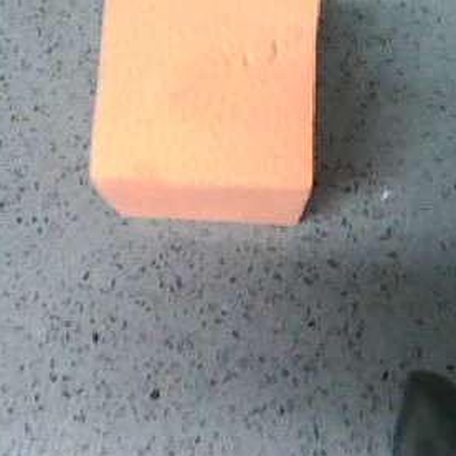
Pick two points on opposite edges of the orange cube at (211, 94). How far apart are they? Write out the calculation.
Real size ≈ 5.8 cm
Edge pixels: (98, 90), (315, 98)
Size in pixels = √((315 - 98)² + (98 - 90)²) = 217 px
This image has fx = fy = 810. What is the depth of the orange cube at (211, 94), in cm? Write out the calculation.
Depth = focal length · real size / size in pixels = 810 · 5.8 / 217 = 21.6 cm
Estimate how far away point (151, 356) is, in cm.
27.1
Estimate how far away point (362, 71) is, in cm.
27.7
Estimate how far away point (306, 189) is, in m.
0.213
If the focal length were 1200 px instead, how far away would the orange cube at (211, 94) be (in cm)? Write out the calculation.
Depth = focal length · real size / size in pixels = 1200 · 5.8 / 217 = 32.1 cm
